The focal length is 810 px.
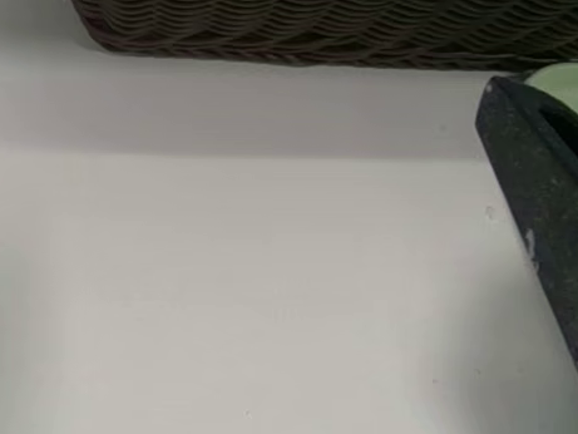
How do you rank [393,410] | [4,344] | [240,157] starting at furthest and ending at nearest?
[240,157]
[393,410]
[4,344]

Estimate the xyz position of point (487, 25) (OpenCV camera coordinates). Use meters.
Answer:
(0.074, -0.075, 0.331)

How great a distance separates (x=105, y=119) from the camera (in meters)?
0.314

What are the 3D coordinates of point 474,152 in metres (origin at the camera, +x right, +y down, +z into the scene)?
(0.072, -0.027, 0.352)

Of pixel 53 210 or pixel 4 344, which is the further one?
pixel 53 210

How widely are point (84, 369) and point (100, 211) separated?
6.0 cm

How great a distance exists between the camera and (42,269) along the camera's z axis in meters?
0.277

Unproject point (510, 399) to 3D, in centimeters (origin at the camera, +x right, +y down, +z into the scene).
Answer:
(7.1, 6.0, 30.2)

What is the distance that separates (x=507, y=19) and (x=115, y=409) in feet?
0.668

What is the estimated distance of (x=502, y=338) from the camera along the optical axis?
1.027ft

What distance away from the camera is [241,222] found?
12.12 inches

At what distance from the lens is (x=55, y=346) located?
26.6 cm

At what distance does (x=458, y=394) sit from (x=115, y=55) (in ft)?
0.594

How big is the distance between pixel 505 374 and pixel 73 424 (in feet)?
0.486

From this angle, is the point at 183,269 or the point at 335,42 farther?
the point at 335,42

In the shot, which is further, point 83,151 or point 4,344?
point 83,151

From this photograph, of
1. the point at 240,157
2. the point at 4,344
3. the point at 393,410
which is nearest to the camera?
the point at 4,344

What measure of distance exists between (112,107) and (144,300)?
0.084m

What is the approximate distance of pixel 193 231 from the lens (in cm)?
30.1

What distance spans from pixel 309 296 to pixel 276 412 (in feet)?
0.144

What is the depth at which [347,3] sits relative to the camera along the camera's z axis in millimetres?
303

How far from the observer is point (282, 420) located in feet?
0.906

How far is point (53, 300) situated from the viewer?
0.273 m
